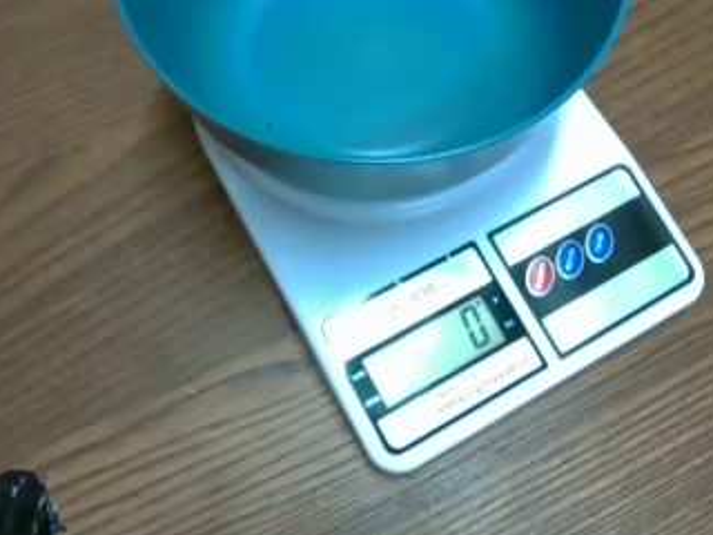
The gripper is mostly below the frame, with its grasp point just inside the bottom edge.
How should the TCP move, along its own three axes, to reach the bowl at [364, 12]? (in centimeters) Left by 1.8 cm, up by 3.3 cm and forward by 23.6 cm.
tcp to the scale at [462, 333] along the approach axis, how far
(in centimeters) 16.0 cm.
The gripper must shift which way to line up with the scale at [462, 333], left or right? Right.
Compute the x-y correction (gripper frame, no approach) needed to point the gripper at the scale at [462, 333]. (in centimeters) Right by 2.0 cm and down by 7.2 cm.
